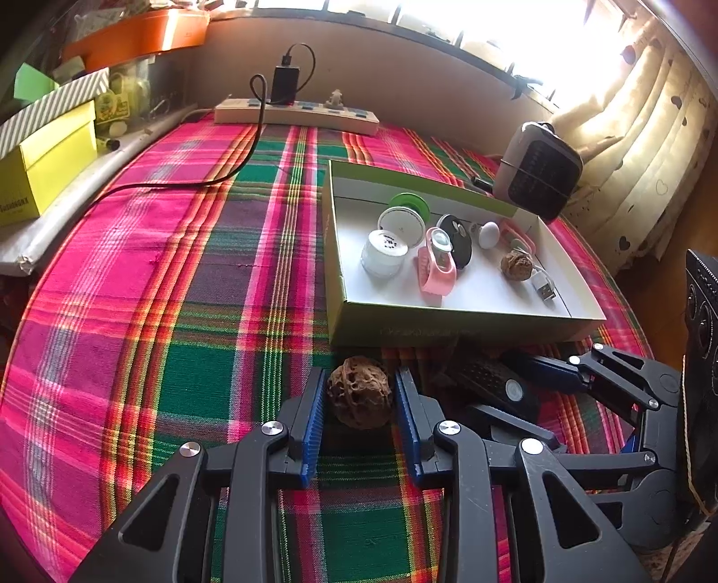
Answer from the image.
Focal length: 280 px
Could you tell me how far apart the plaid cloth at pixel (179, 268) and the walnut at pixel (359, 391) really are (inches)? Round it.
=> 5in
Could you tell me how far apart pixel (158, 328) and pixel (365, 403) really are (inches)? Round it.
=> 4in
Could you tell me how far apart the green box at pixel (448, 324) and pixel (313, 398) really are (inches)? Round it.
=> 3in
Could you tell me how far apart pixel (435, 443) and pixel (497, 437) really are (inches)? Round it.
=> 2in
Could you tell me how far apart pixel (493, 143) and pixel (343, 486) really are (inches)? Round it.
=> 27in
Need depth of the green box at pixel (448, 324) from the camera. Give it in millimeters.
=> 131mm
